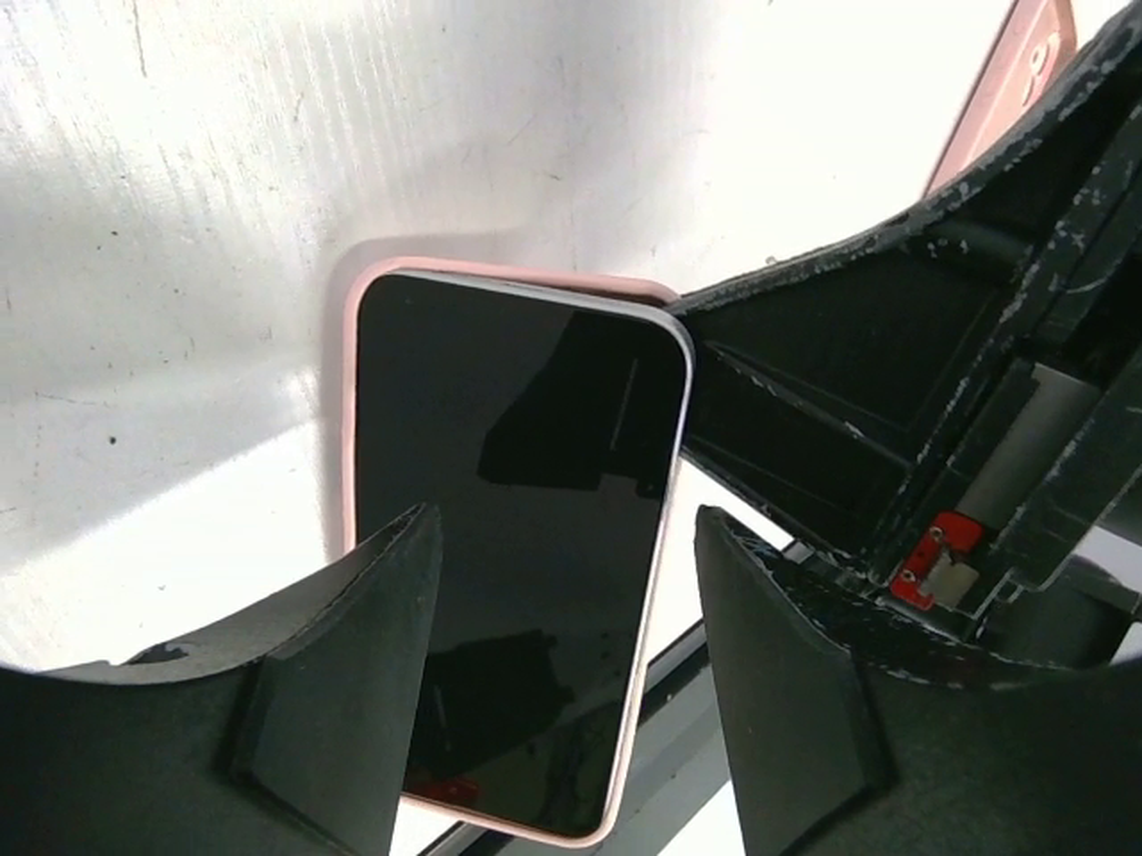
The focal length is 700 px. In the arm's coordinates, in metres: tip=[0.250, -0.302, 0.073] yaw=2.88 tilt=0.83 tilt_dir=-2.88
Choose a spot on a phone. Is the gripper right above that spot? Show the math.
Phone: pixel (513, 405)
Spot straight below the gripper: (525, 493)
Gap right in the image ≈ 0.002 m
Gap up in the image ≈ 0.019 m
Image right, in the arm's axes = (cos(yaw), sin(yaw)) = (cos(2.88), sin(2.88)) = (-0.966, 0.259)
Image up, in the arm's axes = (-sin(yaw), cos(yaw)) = (-0.259, -0.966)
Move = gap right × image right + gap up × image up = 0.002 × (-0.966, 0.259) + 0.019 × (-0.259, -0.966) = (-0.007, -0.018) m
Target = tip + move = (0.250, -0.302) + (-0.007, -0.018) = (0.243, -0.320) m
Distance to move = √((-0.007)² + (-0.018)²) = 0.019 m
Lined up (within 0.02 m)? 0.019 < 0.02, so yes
